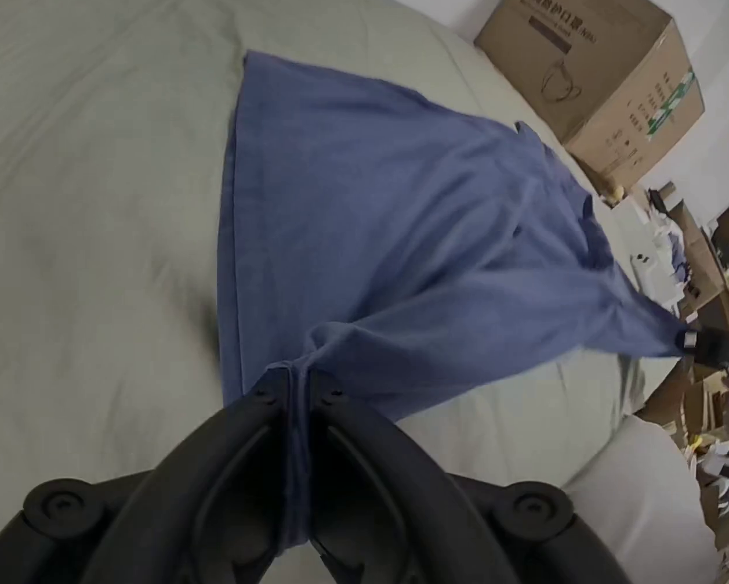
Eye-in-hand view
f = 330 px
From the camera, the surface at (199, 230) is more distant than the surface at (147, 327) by 0.03 meters.
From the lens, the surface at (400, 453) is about 0.07 meters away.
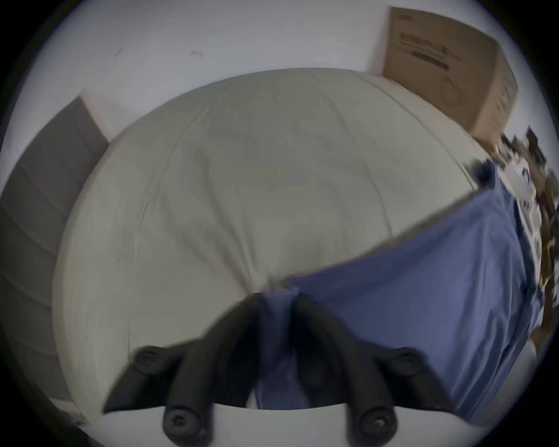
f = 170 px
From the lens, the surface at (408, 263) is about 0.12 meters away.
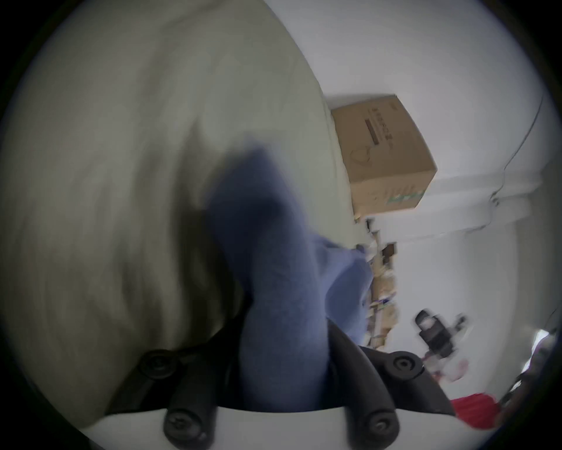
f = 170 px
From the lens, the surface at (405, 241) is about 2.51 meters away.
